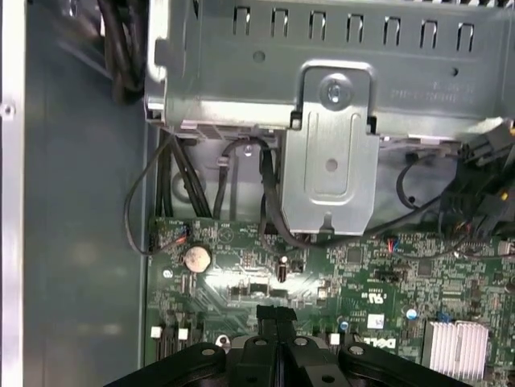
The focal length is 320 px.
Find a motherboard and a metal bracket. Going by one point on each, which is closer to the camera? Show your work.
Motherboard: pixel (355, 288), depth ≈ 25.6 cm
Metal bracket: pixel (330, 169), depth ≈ 16.5 cm
Comparison: 16.5 < 25.6
Closer to the camera: metal bracket
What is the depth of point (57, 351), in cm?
13.9
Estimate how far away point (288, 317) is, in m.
0.142
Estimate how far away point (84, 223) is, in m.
0.159
